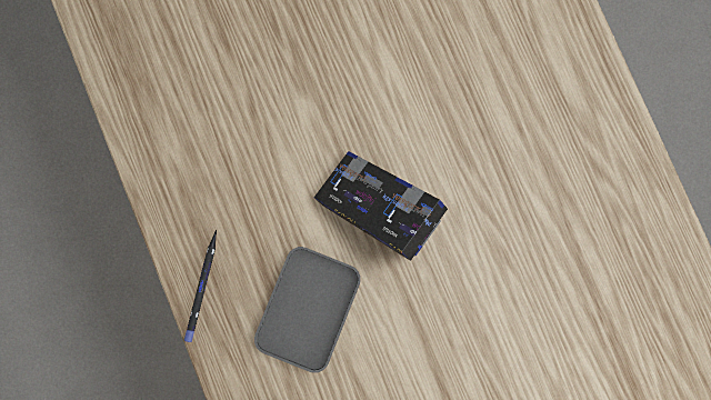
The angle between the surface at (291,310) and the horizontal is 0 degrees.
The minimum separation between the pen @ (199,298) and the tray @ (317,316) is 7.4 cm.
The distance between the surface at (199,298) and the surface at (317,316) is 14.7 cm.
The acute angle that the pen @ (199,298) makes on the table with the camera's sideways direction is 77 degrees.
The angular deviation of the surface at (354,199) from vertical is 51 degrees.
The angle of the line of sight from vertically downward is 7 degrees.
